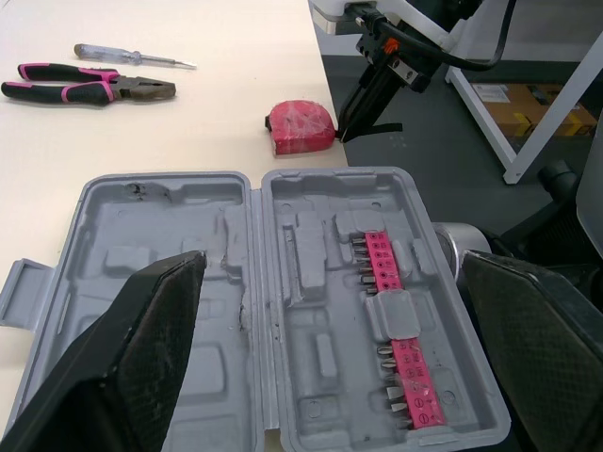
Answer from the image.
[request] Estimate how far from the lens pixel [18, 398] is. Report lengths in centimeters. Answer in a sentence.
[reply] Seen from the camera, pixel [18, 398] lies at a depth of 17.5 cm.
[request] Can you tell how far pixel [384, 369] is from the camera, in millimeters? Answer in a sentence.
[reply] Pixel [384, 369] sits 206 mm from the camera.
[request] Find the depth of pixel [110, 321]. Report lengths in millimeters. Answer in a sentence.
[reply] Relative to the camera, pixel [110, 321] sits at a depth of 62 mm.
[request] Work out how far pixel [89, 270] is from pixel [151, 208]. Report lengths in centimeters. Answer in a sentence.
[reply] In the real scene, pixel [89, 270] and pixel [151, 208] are separated by 6.1 cm, point to point.
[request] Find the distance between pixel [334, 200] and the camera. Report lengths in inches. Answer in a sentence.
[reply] The camera is separated from pixel [334, 200] by 11.4 in.
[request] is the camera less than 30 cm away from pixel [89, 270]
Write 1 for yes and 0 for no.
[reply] 1
